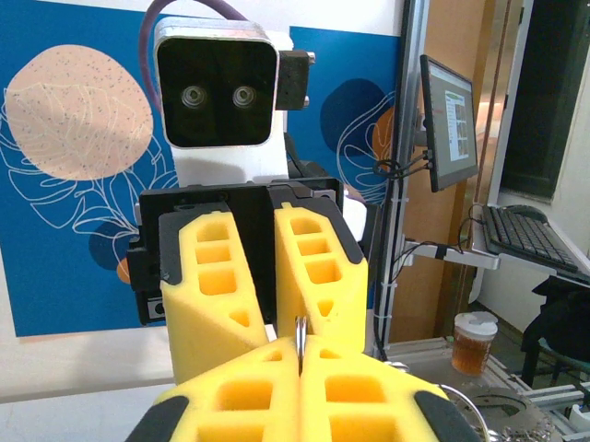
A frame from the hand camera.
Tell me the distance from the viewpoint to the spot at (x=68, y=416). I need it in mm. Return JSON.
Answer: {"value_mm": 692}
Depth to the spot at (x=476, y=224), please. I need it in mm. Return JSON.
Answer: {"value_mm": 699}
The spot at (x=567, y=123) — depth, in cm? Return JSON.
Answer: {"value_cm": 210}
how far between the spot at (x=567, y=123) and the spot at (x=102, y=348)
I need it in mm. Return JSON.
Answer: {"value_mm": 2551}
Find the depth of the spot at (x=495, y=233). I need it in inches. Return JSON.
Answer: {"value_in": 24}
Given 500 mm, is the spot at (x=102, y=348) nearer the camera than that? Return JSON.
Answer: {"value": false}
